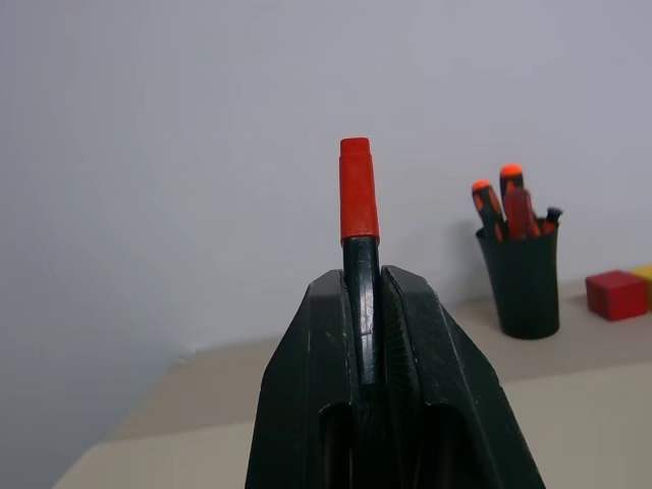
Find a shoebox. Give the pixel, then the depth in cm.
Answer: The camera can't see the shoebox from here.
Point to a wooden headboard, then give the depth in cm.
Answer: I can't find the wooden headboard in this picture.
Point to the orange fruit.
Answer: The camera can't see the orange fruit from here.
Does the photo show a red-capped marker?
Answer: yes
